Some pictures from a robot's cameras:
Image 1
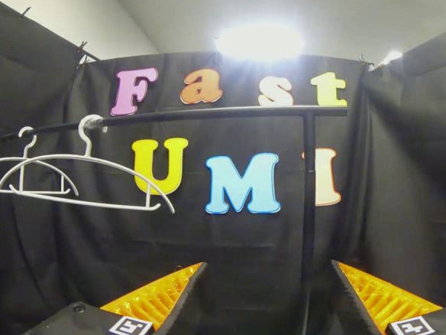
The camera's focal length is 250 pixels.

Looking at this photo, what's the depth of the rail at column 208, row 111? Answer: 14.4 in.
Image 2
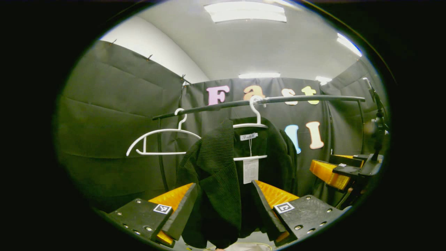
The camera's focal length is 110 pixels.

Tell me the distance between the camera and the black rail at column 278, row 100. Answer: 6.2 in.
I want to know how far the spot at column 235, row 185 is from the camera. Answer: 4.0 in.
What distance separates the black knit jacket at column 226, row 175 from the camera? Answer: 4.0 in.
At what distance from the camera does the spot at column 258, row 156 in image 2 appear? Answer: 6.3 in.
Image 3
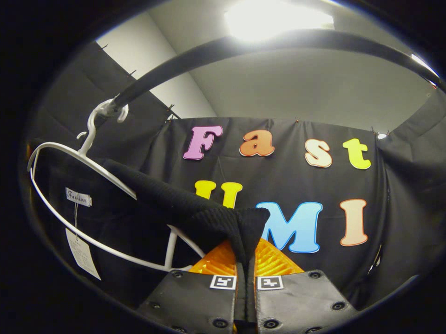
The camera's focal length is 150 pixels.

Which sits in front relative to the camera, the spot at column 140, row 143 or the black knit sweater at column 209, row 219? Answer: The black knit sweater at column 209, row 219.
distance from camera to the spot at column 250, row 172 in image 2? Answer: 5.9 in.
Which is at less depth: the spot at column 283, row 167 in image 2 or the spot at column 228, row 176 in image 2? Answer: The spot at column 228, row 176 in image 2.
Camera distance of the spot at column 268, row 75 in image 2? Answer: 103.3 in.
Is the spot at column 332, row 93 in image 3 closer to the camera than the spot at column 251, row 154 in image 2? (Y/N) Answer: N.
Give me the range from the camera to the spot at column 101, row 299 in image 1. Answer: 37.3 in.
